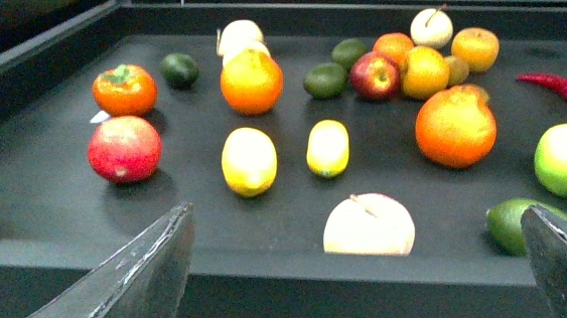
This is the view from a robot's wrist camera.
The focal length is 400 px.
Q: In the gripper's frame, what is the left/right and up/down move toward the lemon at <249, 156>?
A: 3.6 in left; 7.4 in down
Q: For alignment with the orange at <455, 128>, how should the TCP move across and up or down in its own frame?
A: 6.1 in right; 6.9 in down
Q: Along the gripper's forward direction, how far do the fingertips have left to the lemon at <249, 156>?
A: 12.0 in
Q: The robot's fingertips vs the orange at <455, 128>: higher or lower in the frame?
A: lower
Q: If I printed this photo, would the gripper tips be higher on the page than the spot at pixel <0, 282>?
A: yes
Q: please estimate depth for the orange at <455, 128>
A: 19.3 in
